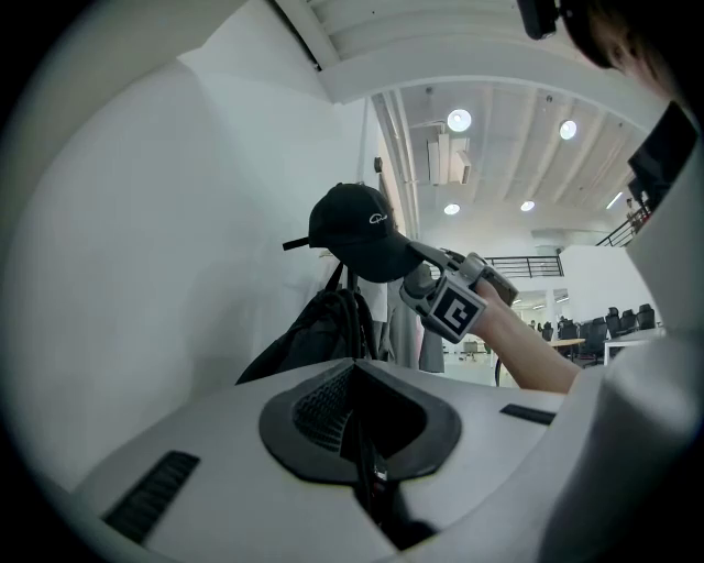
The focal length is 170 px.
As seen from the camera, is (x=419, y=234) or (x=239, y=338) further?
(x=419, y=234)

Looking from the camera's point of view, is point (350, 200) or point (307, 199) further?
point (307, 199)

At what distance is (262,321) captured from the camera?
15.55 inches

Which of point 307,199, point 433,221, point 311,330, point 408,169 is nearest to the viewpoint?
point 311,330

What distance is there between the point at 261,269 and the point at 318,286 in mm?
267

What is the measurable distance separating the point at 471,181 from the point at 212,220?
655.7cm

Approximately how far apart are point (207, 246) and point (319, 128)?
801 mm

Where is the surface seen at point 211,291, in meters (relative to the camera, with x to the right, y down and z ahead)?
(-0.283, 0.024, 0.278)

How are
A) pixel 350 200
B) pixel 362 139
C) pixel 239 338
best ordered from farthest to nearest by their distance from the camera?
pixel 362 139 → pixel 239 338 → pixel 350 200

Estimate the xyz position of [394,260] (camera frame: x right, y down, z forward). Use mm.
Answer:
(72, -34, 272)

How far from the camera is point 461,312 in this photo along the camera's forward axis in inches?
6.73

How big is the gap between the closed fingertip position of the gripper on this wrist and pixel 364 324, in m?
0.165

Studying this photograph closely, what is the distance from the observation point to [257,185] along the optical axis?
1.241 ft

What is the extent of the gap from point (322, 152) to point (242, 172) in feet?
1.680

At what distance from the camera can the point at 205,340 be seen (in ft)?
0.839

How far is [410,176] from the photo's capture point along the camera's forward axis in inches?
146.25

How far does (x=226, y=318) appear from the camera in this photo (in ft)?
0.999

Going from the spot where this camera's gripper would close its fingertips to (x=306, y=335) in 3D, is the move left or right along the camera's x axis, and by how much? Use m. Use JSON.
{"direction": "left", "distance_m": 0.076}

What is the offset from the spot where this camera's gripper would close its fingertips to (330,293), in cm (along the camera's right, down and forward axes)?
(-4.5, -3.1, 18.1)

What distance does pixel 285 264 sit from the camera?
481 millimetres

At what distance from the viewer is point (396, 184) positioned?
3.810m

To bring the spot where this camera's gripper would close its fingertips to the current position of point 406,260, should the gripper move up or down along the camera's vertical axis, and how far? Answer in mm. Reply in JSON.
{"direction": "up", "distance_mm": 88}

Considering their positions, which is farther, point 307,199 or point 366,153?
point 366,153

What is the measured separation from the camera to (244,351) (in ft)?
1.109

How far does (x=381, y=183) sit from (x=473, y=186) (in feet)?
11.381

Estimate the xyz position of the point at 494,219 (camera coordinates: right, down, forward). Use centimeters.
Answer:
(533.6, -227.7, 484.5)

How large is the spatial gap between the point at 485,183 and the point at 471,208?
1297 millimetres
